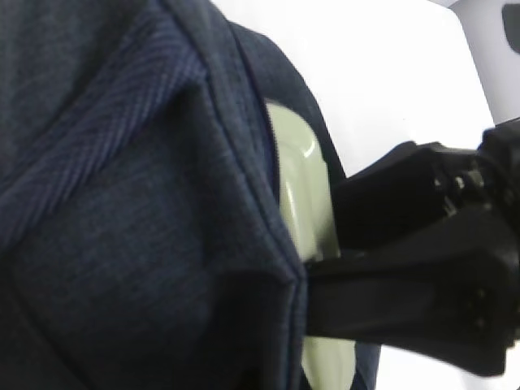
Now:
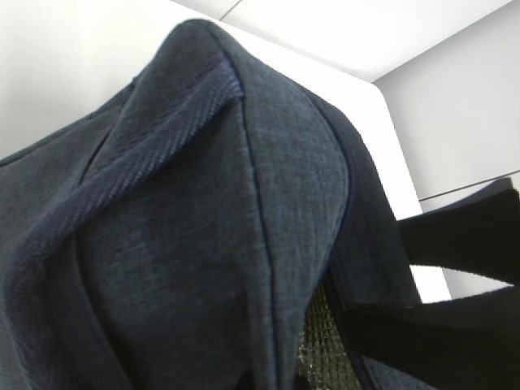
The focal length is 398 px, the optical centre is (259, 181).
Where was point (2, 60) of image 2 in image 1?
out of view
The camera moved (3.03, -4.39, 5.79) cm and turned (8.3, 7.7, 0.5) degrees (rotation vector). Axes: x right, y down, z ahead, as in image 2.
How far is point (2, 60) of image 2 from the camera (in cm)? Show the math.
In image 1: out of view, so can't triangulate
Estimated depth: about 32.0 cm
